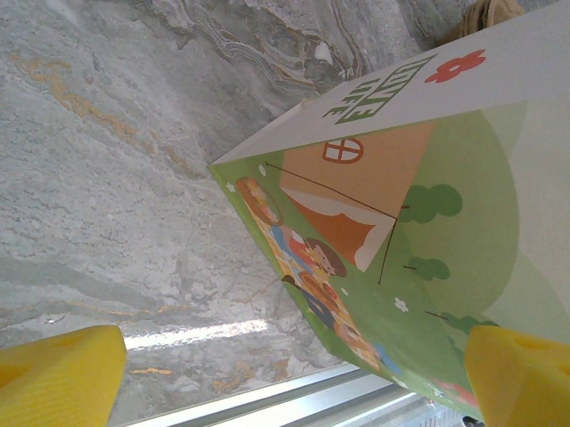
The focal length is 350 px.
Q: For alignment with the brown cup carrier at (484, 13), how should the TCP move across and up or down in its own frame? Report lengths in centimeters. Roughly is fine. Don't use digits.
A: Twenty centimetres to the right, eleven centimetres up
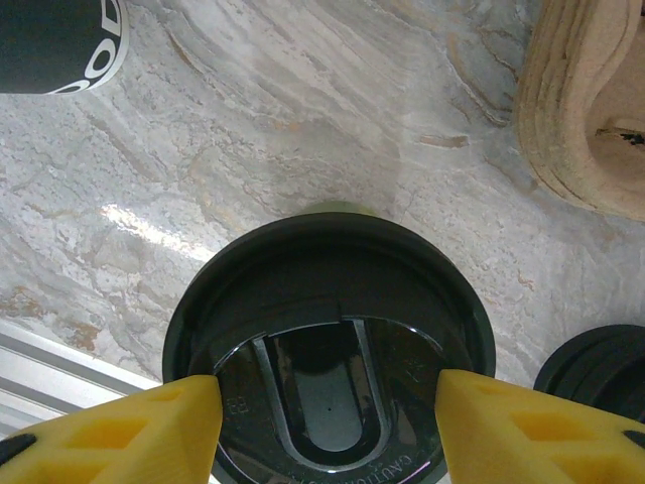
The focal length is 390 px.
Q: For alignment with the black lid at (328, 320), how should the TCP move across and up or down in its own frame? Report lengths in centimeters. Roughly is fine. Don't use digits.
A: Zero centimetres to the left, two centimetres up
